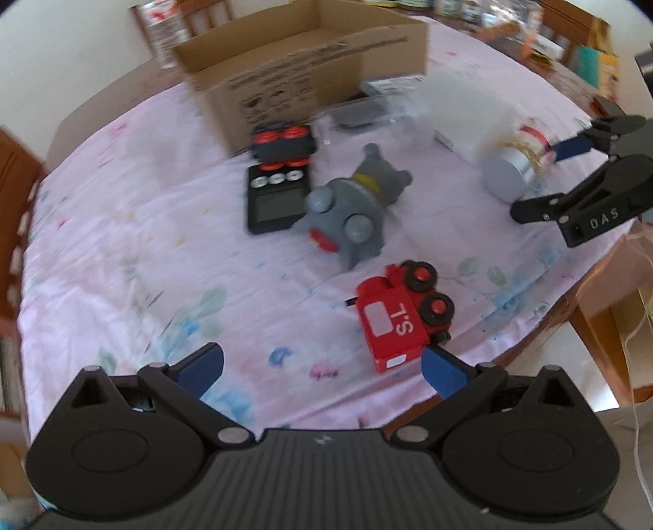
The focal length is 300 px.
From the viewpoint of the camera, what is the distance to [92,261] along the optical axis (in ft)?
0.727

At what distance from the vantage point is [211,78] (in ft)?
1.082

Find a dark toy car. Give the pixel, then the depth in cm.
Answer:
[284, 145], 21.2 cm

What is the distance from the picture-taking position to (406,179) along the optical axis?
0.181 m

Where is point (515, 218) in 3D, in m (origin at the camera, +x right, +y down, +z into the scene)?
(0.145, -0.042, 0.193)

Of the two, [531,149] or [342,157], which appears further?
[342,157]

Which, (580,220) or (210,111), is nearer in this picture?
(580,220)

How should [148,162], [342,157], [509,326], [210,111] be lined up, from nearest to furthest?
1. [509,326]
2. [210,111]
3. [342,157]
4. [148,162]

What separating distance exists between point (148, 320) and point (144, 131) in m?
0.263

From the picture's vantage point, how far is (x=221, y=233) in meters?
0.219

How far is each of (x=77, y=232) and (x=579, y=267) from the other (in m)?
0.469

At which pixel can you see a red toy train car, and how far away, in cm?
[402, 316], 14.9 cm

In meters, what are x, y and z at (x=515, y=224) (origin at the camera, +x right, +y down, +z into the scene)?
(0.147, -0.038, 0.197)

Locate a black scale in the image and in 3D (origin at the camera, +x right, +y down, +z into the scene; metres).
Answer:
(276, 196), at (-0.035, -0.058, 0.221)

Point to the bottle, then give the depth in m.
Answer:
(514,163), 0.172 m

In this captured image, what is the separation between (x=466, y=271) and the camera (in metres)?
0.186

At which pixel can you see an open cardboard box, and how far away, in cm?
(302,69), 21.8 cm

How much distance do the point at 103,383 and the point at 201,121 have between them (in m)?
0.313

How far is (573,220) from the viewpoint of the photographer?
12.6cm

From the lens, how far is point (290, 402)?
16.1 centimetres

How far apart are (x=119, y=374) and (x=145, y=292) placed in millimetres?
66

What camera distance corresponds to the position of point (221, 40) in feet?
1.088
